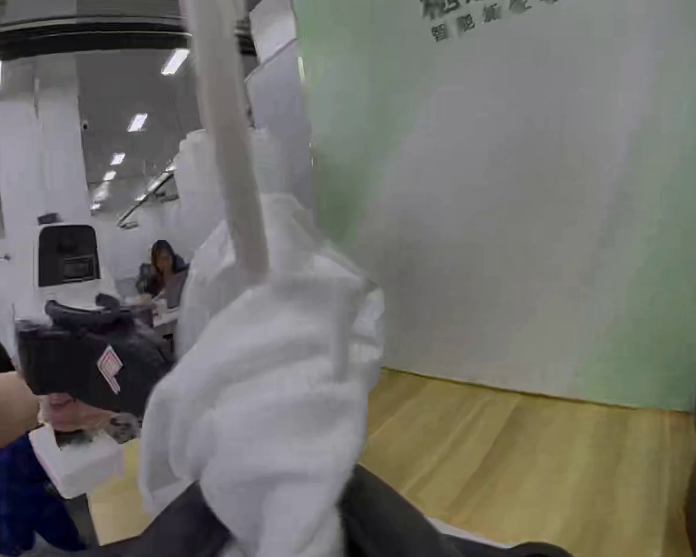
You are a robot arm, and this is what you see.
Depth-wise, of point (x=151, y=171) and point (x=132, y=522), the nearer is point (x=132, y=522).
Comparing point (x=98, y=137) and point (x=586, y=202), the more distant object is point (x=98, y=137).
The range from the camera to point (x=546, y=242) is 0.554 metres.
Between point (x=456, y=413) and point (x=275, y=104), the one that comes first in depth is point (x=456, y=413).
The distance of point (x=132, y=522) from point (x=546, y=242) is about 0.843 metres.
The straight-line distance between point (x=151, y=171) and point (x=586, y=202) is 4.604 metres.
